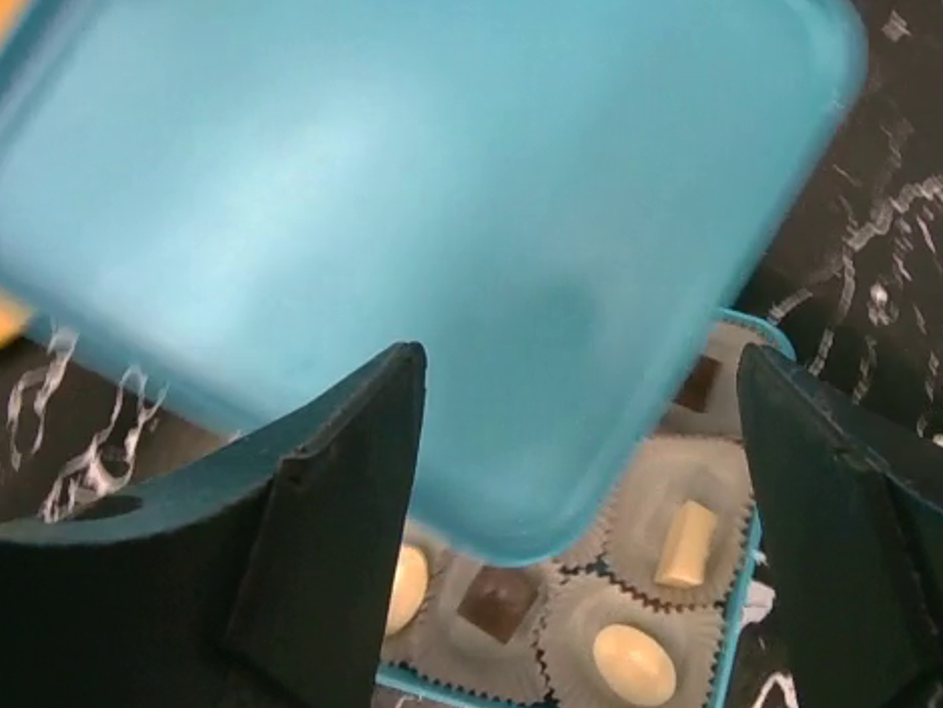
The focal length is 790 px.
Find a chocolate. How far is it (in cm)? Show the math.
Location: (502, 594)
Opposite edges: (471, 581), (524, 615)
Size in pixels = √((524 - 471)² + (615 - 581)²) = 63 px
True size ≈ 2.7 cm
Depth = focal length · true size / size in pixels = 790 · 2.7 / 63 = 33.9 cm
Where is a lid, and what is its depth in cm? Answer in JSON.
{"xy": [520, 117], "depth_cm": 20.9}
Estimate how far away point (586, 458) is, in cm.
21.0
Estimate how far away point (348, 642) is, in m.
0.10
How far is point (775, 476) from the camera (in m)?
0.12
